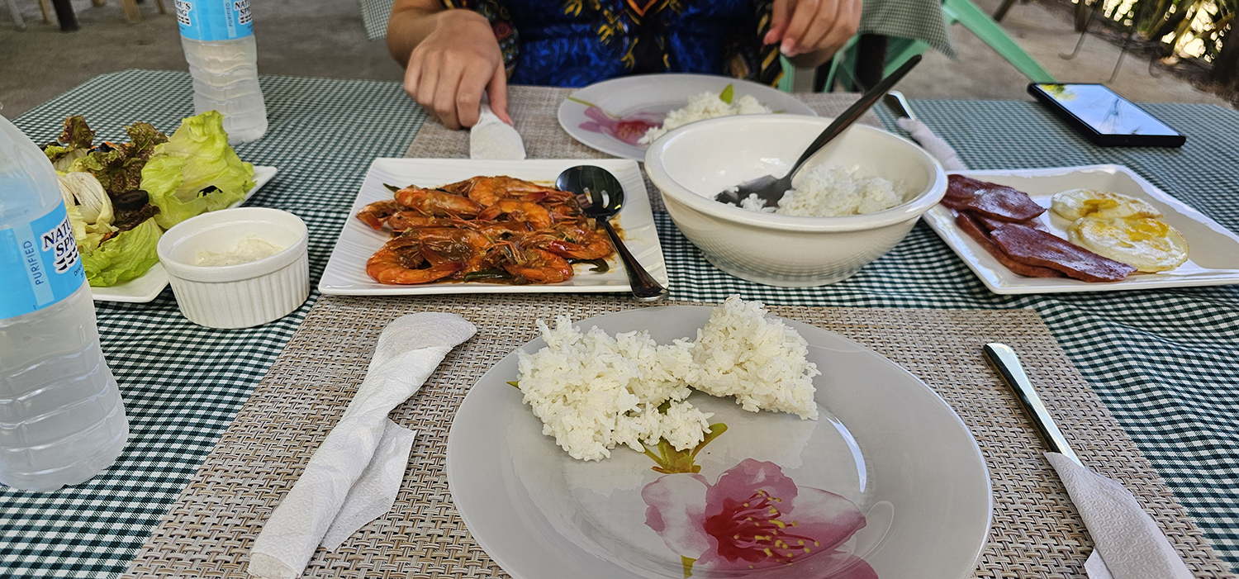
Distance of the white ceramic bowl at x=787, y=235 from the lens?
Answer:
approx. 55.3 cm
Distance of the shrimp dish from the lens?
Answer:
approx. 59.9 cm
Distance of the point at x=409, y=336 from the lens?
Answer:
approx. 50.0 cm
